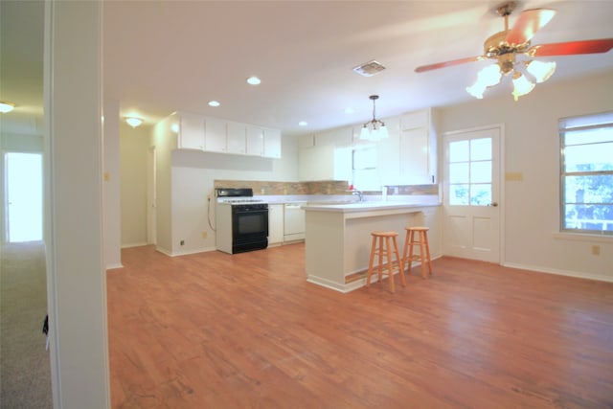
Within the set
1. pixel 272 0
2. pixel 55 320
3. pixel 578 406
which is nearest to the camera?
pixel 55 320

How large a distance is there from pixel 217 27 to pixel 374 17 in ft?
4.15

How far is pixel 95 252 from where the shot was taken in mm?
1055

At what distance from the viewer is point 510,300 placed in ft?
9.71

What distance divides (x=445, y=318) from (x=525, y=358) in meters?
0.66

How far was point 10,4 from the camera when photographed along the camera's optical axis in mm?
2092

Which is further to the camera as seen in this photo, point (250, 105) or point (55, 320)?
point (250, 105)

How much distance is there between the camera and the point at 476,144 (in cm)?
457

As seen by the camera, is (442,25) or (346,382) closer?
(346,382)

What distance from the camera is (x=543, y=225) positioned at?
157 inches

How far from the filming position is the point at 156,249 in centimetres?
560

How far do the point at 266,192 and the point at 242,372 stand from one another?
4975mm

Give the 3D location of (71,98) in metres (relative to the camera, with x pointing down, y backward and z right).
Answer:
(-0.37, -1.01, -0.82)

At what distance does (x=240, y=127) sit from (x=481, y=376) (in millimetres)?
5229

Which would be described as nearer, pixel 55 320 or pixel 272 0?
pixel 55 320

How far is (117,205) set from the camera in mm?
4305

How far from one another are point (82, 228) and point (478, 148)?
5050 millimetres

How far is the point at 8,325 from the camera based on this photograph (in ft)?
8.28

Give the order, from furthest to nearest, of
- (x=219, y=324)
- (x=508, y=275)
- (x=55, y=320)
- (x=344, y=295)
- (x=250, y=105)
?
(x=250, y=105) > (x=508, y=275) > (x=344, y=295) > (x=219, y=324) > (x=55, y=320)

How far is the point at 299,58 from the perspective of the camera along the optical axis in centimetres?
292

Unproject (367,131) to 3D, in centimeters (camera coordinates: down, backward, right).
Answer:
(-91, -363, 76)

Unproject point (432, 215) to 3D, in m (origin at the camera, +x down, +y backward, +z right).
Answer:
(0.17, -4.71, 2.05)

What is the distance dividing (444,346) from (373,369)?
2.09ft
